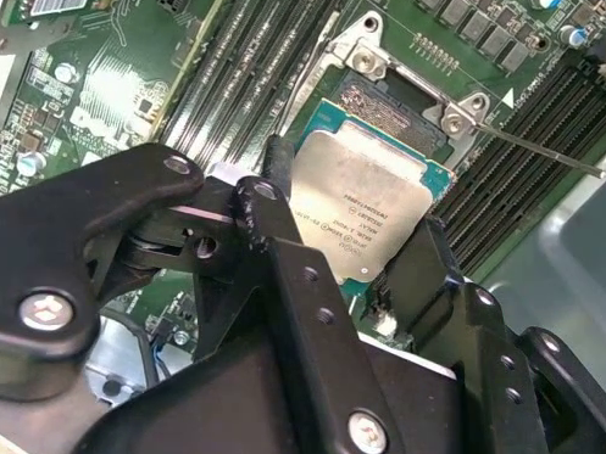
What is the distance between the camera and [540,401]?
0.343 ft

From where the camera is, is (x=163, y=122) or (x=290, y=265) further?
(x=163, y=122)

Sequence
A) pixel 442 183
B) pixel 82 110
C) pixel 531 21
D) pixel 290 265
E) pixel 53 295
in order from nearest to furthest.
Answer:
pixel 53 295, pixel 290 265, pixel 442 183, pixel 531 21, pixel 82 110

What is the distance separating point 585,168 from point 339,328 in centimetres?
18.8

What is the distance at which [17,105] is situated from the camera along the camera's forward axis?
206 mm

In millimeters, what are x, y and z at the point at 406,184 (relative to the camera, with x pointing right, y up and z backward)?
(30, 12, -139)

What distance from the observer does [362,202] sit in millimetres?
142

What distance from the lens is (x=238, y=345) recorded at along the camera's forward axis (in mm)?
75

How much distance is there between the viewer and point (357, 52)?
0.191 meters

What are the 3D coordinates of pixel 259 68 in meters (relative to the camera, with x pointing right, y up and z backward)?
(-0.018, 0.064, -0.195)

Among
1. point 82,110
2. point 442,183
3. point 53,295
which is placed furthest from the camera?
point 82,110

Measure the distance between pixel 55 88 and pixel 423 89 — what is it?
0.153 m

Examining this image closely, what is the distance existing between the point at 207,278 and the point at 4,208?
4.8 cm

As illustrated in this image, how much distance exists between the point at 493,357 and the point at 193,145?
0.158 meters

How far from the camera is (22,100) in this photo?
20.5cm

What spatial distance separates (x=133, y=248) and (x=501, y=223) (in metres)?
0.182

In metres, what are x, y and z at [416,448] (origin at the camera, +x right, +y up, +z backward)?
(0.017, -0.033, -0.071)

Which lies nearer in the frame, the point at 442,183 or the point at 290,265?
the point at 290,265

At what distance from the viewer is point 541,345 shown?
0.355 ft

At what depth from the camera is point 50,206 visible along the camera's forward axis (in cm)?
7.7

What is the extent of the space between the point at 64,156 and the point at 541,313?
8.64 inches

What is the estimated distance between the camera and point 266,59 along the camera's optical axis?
0.635ft

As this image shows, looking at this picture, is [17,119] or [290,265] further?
[17,119]
